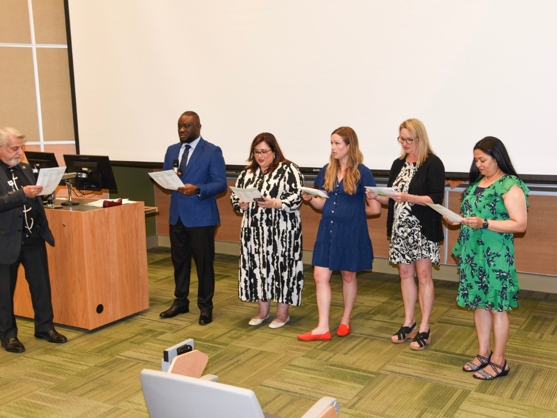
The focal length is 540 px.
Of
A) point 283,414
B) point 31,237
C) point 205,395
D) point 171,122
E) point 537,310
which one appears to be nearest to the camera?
point 205,395

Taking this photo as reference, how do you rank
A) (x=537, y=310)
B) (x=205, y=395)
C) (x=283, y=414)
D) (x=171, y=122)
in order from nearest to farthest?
(x=205, y=395), (x=283, y=414), (x=537, y=310), (x=171, y=122)

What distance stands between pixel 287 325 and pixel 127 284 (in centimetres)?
135

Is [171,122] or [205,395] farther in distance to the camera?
[171,122]

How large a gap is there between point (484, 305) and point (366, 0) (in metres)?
2.55

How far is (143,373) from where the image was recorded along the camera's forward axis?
5.00 ft

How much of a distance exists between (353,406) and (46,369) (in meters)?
2.03

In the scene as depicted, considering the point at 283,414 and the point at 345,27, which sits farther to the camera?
the point at 345,27

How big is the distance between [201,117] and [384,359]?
9.76 feet

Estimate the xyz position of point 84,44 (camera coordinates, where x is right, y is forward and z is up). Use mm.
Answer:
(-2128, 5934, 1804)

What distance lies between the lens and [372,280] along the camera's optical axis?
18.7ft

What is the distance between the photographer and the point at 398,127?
433 cm

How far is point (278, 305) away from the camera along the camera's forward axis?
4285mm

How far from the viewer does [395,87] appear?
4.30 m

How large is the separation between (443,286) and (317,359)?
2.30 m

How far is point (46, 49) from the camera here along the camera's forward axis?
6078 millimetres

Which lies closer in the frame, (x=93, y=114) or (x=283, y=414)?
(x=283, y=414)

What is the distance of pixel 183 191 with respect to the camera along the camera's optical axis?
401 cm

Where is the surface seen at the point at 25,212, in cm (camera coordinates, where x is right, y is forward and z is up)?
(-177, 378, -3)

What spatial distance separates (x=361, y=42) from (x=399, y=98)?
1.82 feet

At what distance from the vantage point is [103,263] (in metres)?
4.21

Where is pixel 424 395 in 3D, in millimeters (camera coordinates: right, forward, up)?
(831, 3083, -1065)

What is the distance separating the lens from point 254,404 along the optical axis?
138 cm
